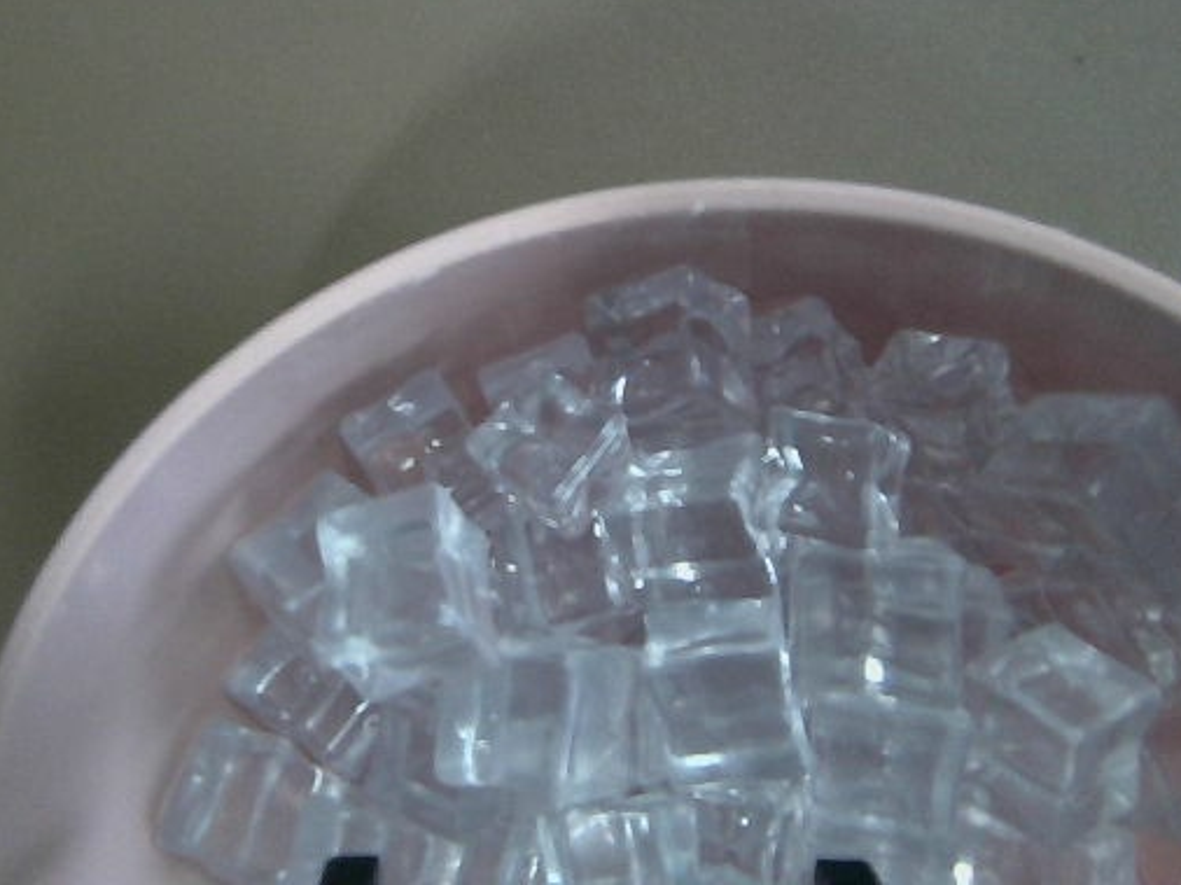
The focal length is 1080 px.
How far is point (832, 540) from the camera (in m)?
0.164
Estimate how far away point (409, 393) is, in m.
0.184
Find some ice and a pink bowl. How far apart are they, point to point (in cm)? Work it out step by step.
Ice: pixel (402, 615), depth ≈ 15.7 cm
Pink bowl: pixel (134, 622), depth ≈ 16.3 cm
Gap in the image plane ≈ 4.1 cm
Depth gap = 16.3 - 15.7 = 0.6 cm
Total distance = √(gap in the image plane² + depth gap²) = √(4.1² + 0.6²) = 4.1 cm
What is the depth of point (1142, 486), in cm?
15.2
